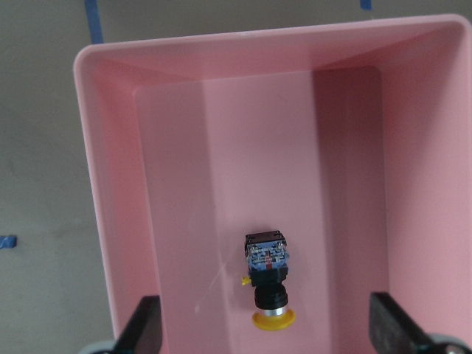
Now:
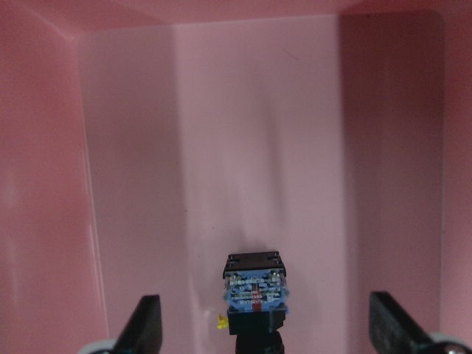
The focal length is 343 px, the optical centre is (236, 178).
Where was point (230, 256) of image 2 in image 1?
[247, 236]
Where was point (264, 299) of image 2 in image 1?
[273, 260]
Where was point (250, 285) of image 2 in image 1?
[264, 252]
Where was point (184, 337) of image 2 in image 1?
[216, 295]
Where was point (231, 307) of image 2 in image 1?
[252, 267]
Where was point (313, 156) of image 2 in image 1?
[299, 165]
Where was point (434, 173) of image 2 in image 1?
[379, 172]
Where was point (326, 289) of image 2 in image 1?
[312, 254]
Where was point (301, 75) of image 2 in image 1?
[289, 111]
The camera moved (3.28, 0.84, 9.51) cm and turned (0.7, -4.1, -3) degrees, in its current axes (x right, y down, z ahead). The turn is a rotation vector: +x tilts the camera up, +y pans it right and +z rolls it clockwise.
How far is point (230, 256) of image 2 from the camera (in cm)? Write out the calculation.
Same point in image 1: (247, 236)
Lens distortion: small
Corrected for the turn = (247, 236) rotated by (-0.7, 4.1, 3) degrees = (269, 242)
Shift in x = 269 - 230 = 39 px
Pixels from centre = 269 - 236 = 33 px
Depth = (focal length * move right - pixels from centre * move ahead) / shift = (343 * 3.28 - 33 * 9.51) / 39 = (1125.04 - 313.83) / 39 = 811.21 / 39 = 20.8 cm
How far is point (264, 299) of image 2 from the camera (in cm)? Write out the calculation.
Same point in image 1: (273, 260)
Lens distortion: small
Corrected for the turn = (273, 260) rotated by (-0.7, 4.1, 3) degrees = (294, 268)
Shift in y = 268 - 299 = -31 px
Pixels from centre = 268 - 178 = 90 px
Depth = (focal length * move down - pixels from centre * move ahead) / shift = (343 * 0.84 - 90 * 9.51) / (-31) = (288.12 - 855.9) / (-31) = -567.78 / (-31) = 18.3 cm
